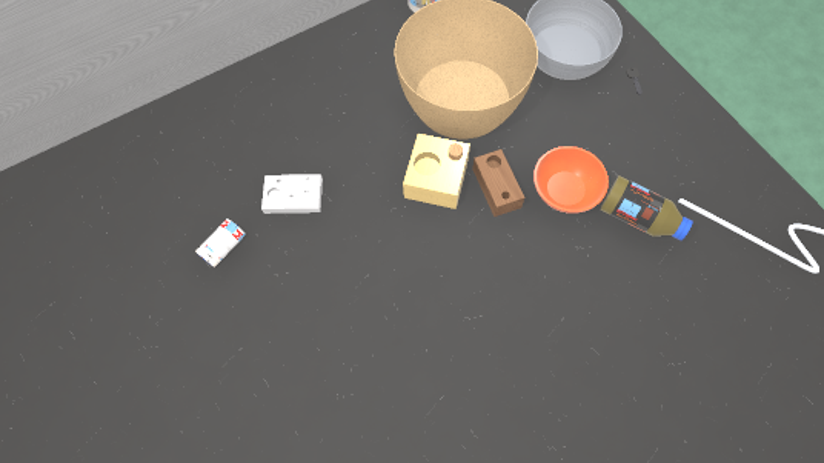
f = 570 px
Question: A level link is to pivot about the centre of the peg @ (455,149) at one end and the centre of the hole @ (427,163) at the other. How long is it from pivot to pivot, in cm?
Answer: 4.2 centimetres

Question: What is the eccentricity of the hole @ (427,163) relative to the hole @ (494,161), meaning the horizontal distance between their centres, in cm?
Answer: 9.6 centimetres

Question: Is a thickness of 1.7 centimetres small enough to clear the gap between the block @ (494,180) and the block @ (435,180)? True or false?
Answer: false

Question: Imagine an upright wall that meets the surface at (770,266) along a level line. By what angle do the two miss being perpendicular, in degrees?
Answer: 0°

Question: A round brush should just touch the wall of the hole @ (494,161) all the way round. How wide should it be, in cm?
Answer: 2.1 centimetres

